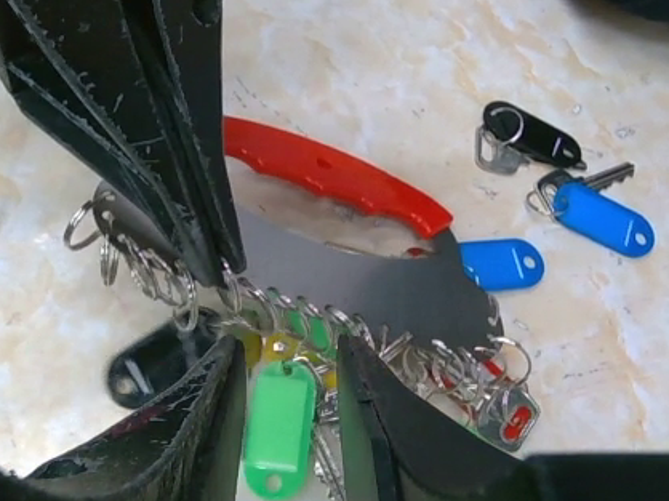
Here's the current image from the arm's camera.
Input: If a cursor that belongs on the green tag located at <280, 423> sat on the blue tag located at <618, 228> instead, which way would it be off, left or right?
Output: Right.
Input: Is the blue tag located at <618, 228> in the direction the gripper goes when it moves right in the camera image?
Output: Yes.
